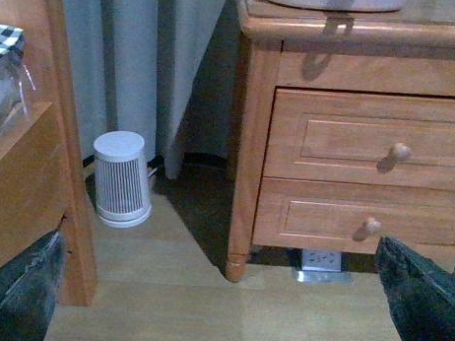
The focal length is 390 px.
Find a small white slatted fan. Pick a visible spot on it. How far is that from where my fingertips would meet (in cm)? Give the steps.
Where the fingertips would meet: at (219, 247), depth: about 10.2 cm
Small white slatted fan: at (122, 191), depth: about 87.7 cm
Forward = object depth - fingertip depth = 87.7 - 10.2 = 77.5 cm
Right of the fingertips: about -14.7 cm
Down from the fingertips: about 3.8 cm
Total distance = sqrt(forward^2 + right^2 + down^2) = sqrt(77.5^2 + (-14.7)^2 + 3.8^2) = 79.0 cm
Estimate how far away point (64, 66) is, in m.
0.53
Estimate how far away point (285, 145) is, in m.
0.59
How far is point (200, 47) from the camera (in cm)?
88.1
